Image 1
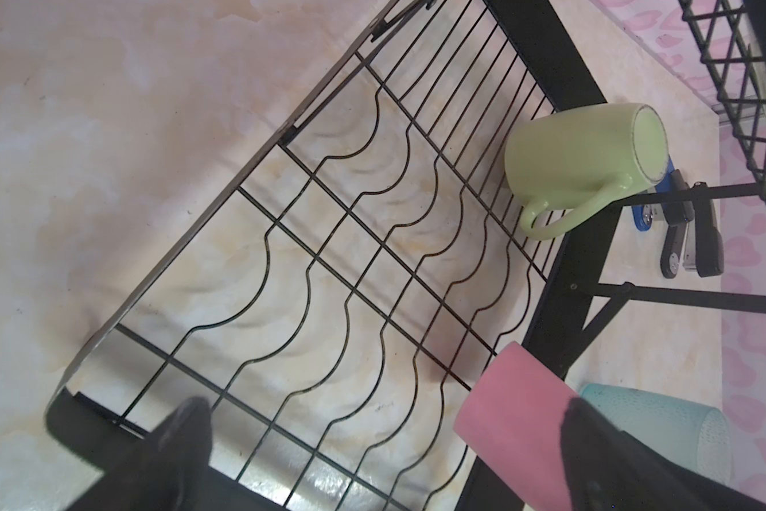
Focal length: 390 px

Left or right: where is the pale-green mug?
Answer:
right
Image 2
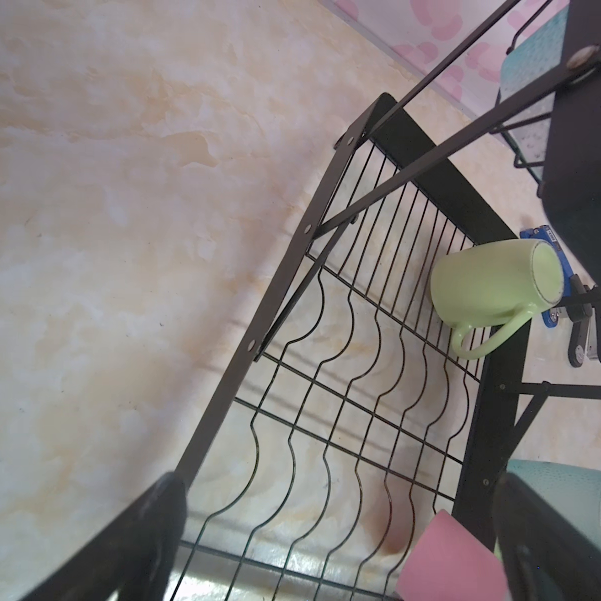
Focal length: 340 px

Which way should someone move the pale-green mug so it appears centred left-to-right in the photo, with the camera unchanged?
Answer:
left
